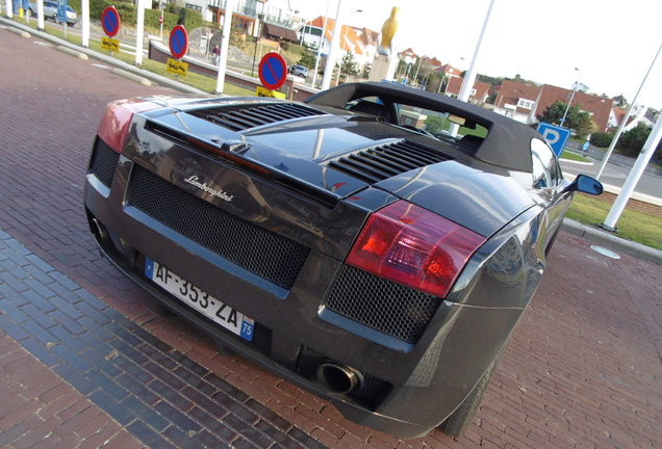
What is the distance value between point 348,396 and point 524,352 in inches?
90.9

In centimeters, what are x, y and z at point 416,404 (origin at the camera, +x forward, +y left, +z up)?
(167, -33, -69)

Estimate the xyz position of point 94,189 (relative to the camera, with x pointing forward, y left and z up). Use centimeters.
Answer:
(227, 123, 18)

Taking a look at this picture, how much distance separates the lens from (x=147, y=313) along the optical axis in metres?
2.71

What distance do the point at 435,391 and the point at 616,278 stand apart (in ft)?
18.9

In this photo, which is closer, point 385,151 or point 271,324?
point 271,324

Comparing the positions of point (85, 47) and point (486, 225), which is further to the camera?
point (85, 47)

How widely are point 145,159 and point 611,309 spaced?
5.06 metres

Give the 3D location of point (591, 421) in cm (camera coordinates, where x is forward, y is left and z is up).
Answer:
(282, -168, -127)

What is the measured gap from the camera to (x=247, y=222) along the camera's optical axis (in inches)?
69.2

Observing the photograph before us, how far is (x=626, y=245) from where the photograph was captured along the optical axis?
7789mm

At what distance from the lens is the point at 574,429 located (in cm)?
269

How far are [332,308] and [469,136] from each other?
79.6 inches

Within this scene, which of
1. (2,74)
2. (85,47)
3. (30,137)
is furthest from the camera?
(85,47)

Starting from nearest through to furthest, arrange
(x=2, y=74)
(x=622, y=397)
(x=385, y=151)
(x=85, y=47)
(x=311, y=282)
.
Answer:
1. (x=311, y=282)
2. (x=385, y=151)
3. (x=622, y=397)
4. (x=2, y=74)
5. (x=85, y=47)

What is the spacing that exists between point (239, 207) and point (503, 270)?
3.45 feet

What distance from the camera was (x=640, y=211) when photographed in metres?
12.3

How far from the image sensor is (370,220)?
59.9 inches

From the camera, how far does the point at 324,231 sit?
1.57 m

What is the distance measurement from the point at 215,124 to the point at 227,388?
1.35 m

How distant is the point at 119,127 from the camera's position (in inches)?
85.2

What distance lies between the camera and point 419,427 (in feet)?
5.77

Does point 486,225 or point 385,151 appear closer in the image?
point 486,225
